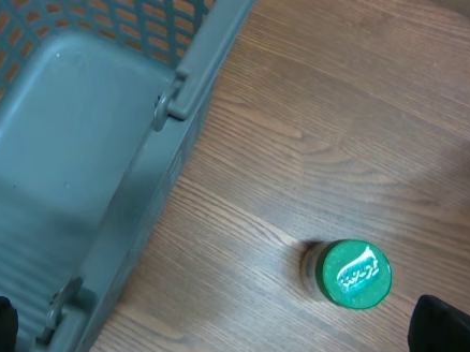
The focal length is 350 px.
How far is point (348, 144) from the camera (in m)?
0.436
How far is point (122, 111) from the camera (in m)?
0.439
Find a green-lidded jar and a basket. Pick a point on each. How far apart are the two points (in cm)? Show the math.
Green-lidded jar: pixel (344, 266), depth ≈ 32.6 cm
Basket: pixel (34, 98), depth ≈ 44.4 cm
Gap in the image plane ≈ 39.7 cm
Depth gap = 44.4 − 32.6 = 11.8 cm
Distance = √(gap in the image plane² + depth gap²) = √(39.7² + 11.8²) = 41.4 cm
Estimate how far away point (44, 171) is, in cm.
42.7
